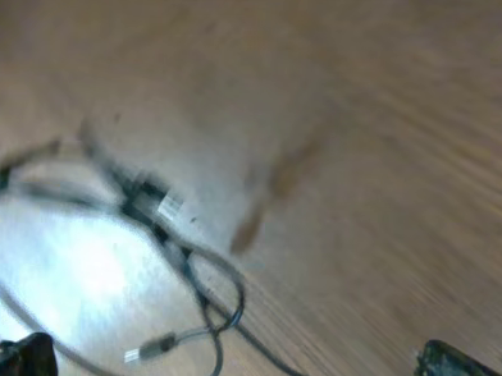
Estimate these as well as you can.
The sideways correction needed to align the end effector with the small connector near x=160, y=345 is 68 mm to the left.
To be level with the small connector near x=160, y=345, the gripper must still advance 192 mm.
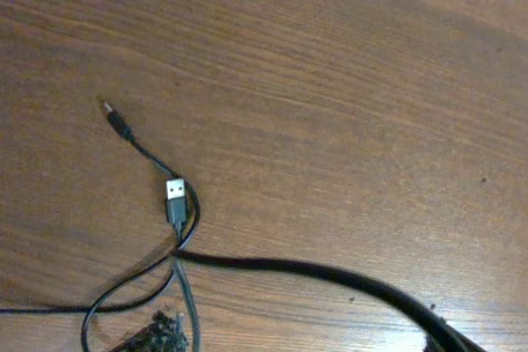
The sideways correction needed to align the end effector with the small connector near x=175, y=184 is 92 mm to the left.
To be level with the small connector near x=175, y=184, the gripper must still advance 166 mm.
